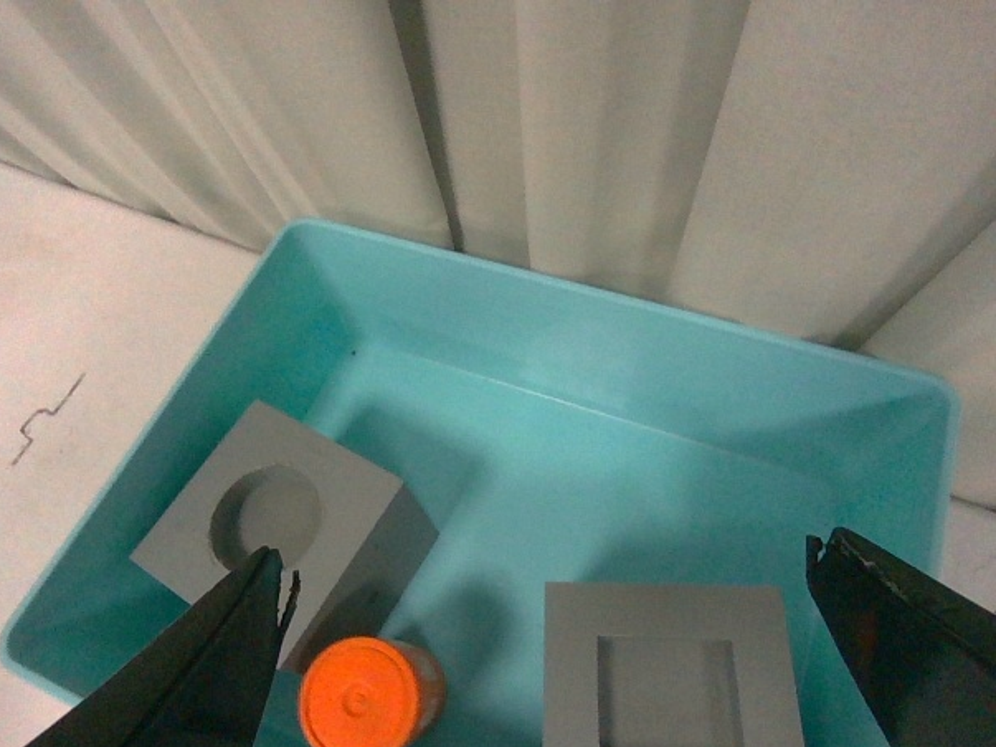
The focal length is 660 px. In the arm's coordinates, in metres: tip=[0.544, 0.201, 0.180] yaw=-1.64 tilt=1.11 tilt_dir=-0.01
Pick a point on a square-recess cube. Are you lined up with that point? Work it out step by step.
Square-recess cube: at (674, 696)
Spot straight below the gripper: (541, 714)
Gap right in the image ~ 0.050 m
Gap up in the image ~ 0.006 m
Image right, in the arm's axes = (cos(yaw), sin(yaw)) = (cos(-1.64), sin(-1.64)) = (-0.069, -0.998)
Image up, in the arm's axes = (-sin(yaw), cos(yaw)) = (0.998, -0.069)
Move = gap right * image right + gap up * image up = 0.050 * (-0.069, -0.998) + 0.006 * (0.998, -0.069) = (0.003, -0.050) m
New position = tip + move = (0.544, 0.201) + (0.003, -0.050) = (0.547, 0.151) m
Distance to move = sqrt(0.003**2 + (-0.050)**2) = 0.050 m
Lined up (within 0.02 m)? 0.050 >= 0.02, so no
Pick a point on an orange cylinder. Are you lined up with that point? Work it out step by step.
Orange cylinder: at (370, 703)
Spot straight below the gripper: (541, 714)
Gap right in the image ~ -0.063 m
Gap up in the image ~ 0.004 m
Image right, in the arm's axes = (cos(yaw), sin(yaw)) = (cos(-1.64), sin(-1.64)) = (-0.069, -0.998)
Image up, in the arm's axes = (-sin(yaw), cos(yaw)) = (0.998, -0.069)
Move = gap right * image right + gap up * image up = -0.063 * (-0.069, -0.998) + 0.004 * (0.998, -0.069) = (0.008, 0.063) m
New position = tip + move = (0.544, 0.201) + (0.008, 0.063) = (0.552, 0.264) m
Distance to move = sqrt(0.008**2 + 0.063**2) = 0.064 m
Lined up (within 0.02 m)? 0.064 >= 0.02, so no
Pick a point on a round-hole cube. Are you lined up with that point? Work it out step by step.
Round-hole cube: at (278, 529)
Spot straight below the gripper: (541, 714)
Gap right in the image ~ -0.114 m
Gap up in the image ~ 0.077 m
Image right, in the arm's axes = (cos(yaw), sin(yaw)) = (cos(-1.64), sin(-1.64)) = (-0.069, -0.998)
Image up, in the arm's axes = (-sin(yaw), cos(yaw)) = (0.998, -0.069)
Move = gap right * image right + gap up * image up = -0.114 * (-0.069, -0.998) + 0.077 * (0.998, -0.069) = (0.085, 0.108) m
New position = tip + move = (0.544, 0.201) + (0.085, 0.108) = (0.629, 0.309) m
Distance to move = sqrt(0.085**2 + 0.108**2) = 0.137 m
Lined up (within 0.02 m)? 0.137 >= 0.02, so no
